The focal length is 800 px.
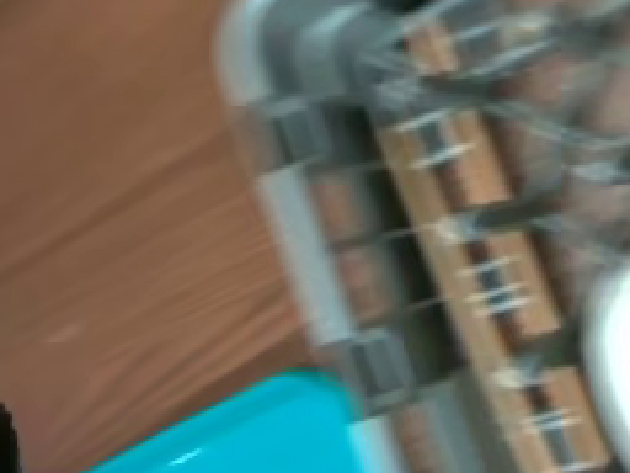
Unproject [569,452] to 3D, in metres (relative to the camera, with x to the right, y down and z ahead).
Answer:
(0.105, 0.088, 0.328)

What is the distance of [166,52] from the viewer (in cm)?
46.4

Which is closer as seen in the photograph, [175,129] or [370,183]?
[370,183]

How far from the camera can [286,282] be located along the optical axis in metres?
0.429

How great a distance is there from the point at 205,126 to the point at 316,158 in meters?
0.153

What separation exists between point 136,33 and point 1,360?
25.1 centimetres

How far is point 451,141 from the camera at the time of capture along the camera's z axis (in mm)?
347

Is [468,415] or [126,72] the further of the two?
[126,72]

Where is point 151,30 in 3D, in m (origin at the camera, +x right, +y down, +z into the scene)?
(-0.095, -0.121, 0.469)

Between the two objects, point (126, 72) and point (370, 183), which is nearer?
point (370, 183)

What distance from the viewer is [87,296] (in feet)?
1.711

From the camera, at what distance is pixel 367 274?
318mm

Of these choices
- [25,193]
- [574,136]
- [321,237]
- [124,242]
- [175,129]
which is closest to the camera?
[321,237]

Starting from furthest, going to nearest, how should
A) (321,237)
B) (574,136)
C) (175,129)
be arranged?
(175,129)
(574,136)
(321,237)

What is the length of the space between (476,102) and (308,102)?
74mm

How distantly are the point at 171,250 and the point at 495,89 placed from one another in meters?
0.224

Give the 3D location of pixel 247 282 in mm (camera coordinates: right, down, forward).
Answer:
(-35, 24, 445)

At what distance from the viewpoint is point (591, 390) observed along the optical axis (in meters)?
0.319

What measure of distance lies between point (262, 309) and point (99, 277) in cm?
12.8

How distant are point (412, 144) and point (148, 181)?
18.9cm

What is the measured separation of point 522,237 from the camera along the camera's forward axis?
1.082 ft

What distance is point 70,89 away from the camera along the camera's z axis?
20.26 inches

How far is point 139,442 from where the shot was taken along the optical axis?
0.505m
